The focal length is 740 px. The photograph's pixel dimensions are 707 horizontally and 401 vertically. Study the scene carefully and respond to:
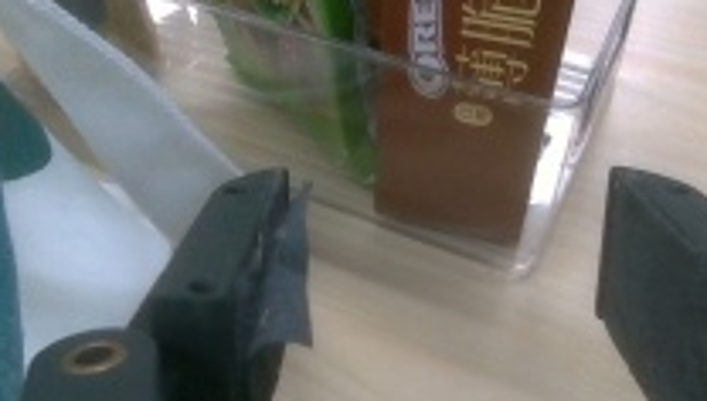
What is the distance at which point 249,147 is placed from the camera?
295mm

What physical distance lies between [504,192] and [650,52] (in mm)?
180

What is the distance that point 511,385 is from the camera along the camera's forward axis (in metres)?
0.232

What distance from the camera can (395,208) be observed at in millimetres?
271

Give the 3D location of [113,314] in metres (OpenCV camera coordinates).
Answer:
(-0.073, 0.035, 0.229)

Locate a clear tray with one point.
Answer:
[579, 86]

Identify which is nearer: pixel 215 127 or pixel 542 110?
pixel 542 110

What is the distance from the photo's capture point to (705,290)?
2.94 inches

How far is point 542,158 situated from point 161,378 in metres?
0.182

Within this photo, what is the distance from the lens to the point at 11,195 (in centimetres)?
21.7

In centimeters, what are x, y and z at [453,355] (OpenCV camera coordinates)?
(3.3, 5.0, 24.0)

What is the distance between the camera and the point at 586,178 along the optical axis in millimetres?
302

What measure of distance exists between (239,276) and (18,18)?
81mm

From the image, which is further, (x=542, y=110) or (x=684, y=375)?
(x=542, y=110)

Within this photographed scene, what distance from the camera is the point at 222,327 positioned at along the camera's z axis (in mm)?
71

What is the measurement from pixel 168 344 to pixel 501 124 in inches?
6.62

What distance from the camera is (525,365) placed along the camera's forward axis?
0.778 ft

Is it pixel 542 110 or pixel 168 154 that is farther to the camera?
pixel 542 110
